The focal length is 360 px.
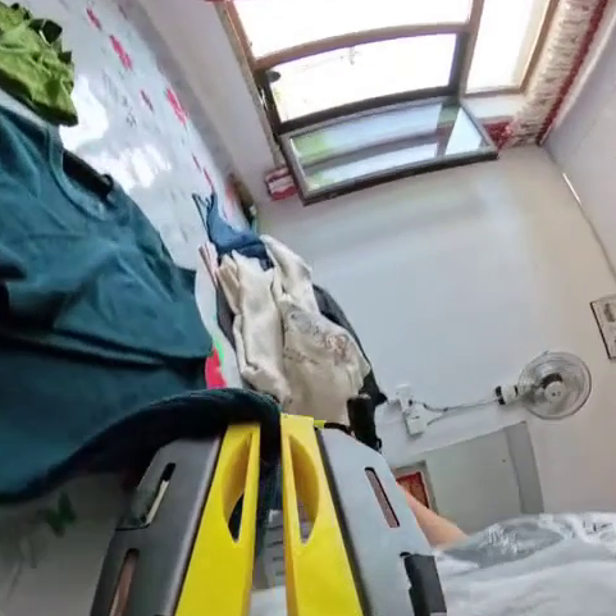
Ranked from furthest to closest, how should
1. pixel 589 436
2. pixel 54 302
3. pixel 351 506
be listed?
pixel 589 436 > pixel 54 302 > pixel 351 506

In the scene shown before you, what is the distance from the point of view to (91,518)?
0.221m

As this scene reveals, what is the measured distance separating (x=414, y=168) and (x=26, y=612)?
262.6 centimetres

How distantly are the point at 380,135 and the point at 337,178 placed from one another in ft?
1.682

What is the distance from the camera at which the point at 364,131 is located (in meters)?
2.605

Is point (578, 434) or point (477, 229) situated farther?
point (477, 229)

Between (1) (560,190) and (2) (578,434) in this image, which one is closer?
(2) (578,434)

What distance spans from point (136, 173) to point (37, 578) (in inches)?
28.87

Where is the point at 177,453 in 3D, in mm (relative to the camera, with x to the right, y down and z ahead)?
(-36, 39, 89)

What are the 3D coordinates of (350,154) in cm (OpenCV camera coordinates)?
(32.4, -117.6, 268.3)

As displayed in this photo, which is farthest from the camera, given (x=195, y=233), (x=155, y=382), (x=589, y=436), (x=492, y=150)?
(x=492, y=150)

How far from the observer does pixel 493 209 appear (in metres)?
2.469

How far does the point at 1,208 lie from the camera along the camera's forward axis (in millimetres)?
253

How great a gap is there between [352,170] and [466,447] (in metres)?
2.100

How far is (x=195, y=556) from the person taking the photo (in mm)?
60

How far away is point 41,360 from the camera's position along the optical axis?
0.251m

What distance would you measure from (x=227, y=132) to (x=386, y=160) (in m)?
1.221

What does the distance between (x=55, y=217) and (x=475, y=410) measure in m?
2.355

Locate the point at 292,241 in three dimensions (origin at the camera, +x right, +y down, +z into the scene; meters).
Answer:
(-0.105, -0.484, 2.622)

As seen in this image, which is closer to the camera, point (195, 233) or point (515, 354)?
point (195, 233)

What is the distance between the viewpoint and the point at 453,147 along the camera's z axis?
2.573m

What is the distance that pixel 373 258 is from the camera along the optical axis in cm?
250.8

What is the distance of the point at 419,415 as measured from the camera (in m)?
2.162
